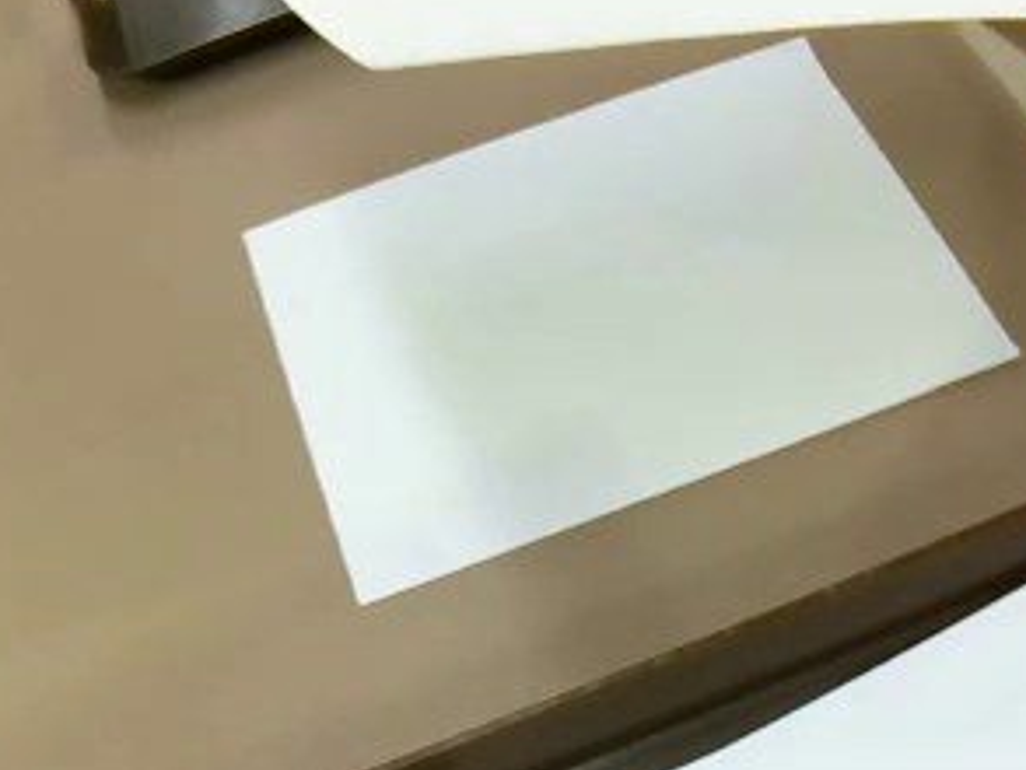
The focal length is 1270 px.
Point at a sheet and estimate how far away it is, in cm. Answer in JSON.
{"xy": [541, 330], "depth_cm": 54.2}
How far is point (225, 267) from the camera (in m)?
0.582
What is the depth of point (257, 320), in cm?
56.5
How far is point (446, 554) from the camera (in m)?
0.502
